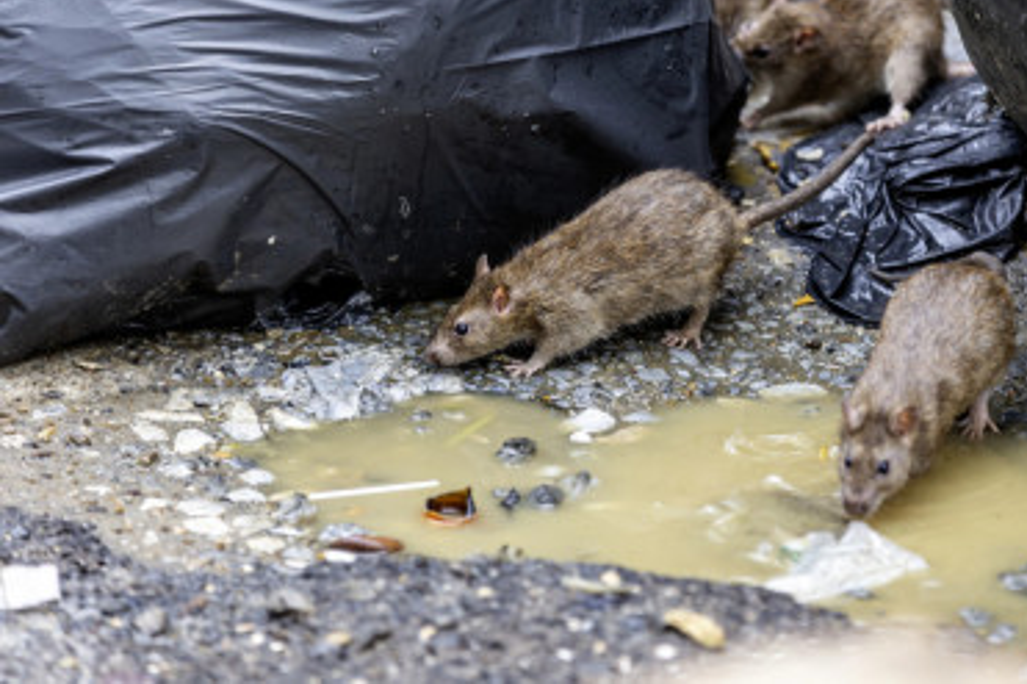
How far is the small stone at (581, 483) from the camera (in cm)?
398.0
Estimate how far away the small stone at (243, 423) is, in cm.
427.7
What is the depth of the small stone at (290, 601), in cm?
325.8
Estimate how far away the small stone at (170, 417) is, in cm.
427.3
